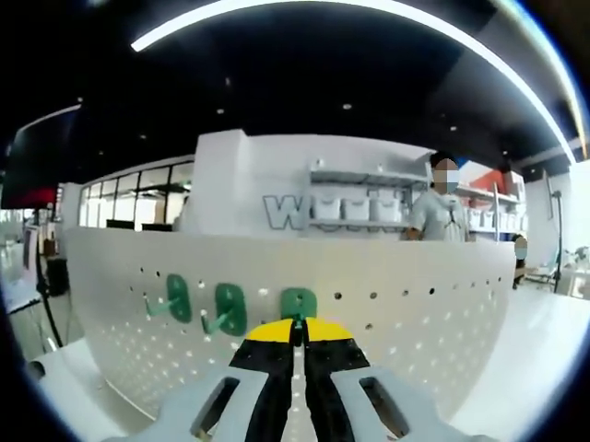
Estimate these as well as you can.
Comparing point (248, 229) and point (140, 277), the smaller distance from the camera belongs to point (140, 277).
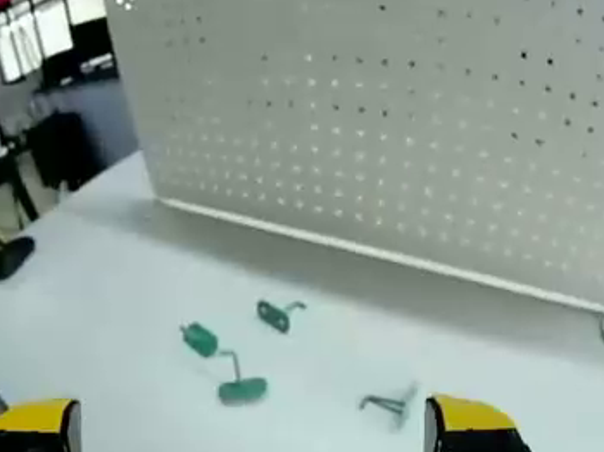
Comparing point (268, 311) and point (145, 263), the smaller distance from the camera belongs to point (268, 311).
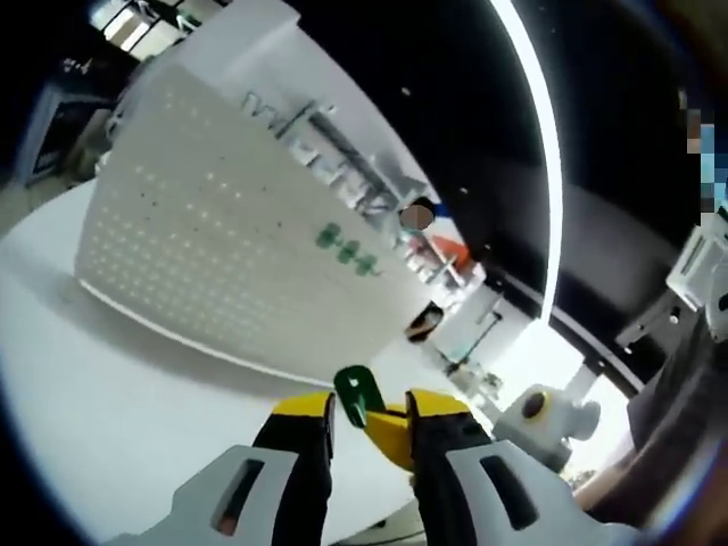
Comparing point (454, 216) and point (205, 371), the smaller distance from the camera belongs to point (205, 371).
